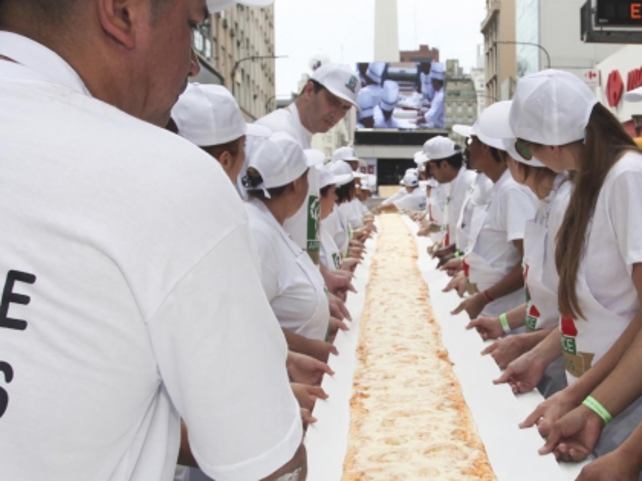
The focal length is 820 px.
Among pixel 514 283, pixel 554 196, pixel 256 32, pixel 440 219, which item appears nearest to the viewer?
pixel 554 196

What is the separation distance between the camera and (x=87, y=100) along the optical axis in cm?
98

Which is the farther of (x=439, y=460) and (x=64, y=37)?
(x=439, y=460)

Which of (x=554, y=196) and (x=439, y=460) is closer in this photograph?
(x=439, y=460)

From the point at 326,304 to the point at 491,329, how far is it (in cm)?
89

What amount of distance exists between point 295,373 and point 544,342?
3.04 ft

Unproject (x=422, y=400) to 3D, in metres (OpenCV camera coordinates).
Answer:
(0.36, 0.57, 2.93)

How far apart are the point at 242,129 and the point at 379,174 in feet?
183

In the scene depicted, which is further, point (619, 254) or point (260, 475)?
point (619, 254)

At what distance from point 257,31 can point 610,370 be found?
4455 centimetres

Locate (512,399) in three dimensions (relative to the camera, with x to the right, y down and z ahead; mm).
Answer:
(648, 542, 2860)

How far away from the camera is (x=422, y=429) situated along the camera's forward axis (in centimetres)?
257

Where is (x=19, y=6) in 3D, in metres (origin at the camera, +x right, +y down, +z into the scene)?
(-0.41, -0.32, 1.07)

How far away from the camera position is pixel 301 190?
3699 millimetres

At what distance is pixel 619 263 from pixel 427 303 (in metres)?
2.79

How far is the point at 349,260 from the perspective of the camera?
24.4 ft

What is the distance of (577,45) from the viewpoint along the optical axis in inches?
1613

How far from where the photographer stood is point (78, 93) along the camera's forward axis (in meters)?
0.99

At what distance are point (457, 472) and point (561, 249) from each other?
1.01 m

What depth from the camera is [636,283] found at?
2565 millimetres

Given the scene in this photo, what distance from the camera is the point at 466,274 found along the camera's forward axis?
5.55 meters

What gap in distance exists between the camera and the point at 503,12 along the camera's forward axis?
60.1 meters

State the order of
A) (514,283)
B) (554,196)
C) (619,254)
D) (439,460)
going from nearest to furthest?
(439,460) → (619,254) → (554,196) → (514,283)
